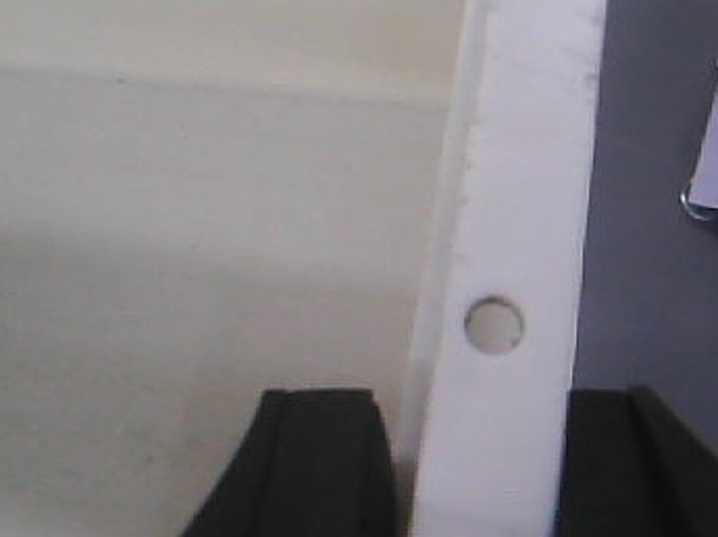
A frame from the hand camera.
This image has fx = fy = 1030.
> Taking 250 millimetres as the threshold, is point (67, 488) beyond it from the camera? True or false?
true
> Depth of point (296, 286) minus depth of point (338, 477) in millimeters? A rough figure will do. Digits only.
261
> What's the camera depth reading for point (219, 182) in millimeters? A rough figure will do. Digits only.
368
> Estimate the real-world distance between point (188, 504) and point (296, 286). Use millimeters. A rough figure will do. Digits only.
76
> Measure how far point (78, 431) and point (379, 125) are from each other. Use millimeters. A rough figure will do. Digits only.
142
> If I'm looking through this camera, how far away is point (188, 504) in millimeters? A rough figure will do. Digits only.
333
